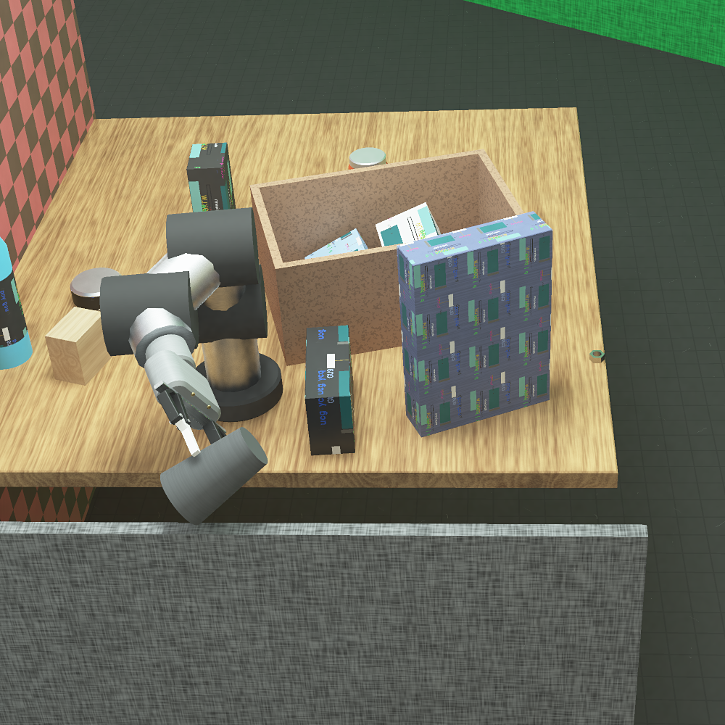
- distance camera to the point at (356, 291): 2.0 metres
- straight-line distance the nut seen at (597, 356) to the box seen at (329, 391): 0.4 metres
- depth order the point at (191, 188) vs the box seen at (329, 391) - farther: the point at (191, 188)
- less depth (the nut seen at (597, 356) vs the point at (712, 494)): the nut seen at (597, 356)
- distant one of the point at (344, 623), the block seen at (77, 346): the block seen at (77, 346)
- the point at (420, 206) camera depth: 2.2 metres
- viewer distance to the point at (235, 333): 1.9 metres
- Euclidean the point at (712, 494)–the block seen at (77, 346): 1.3 metres
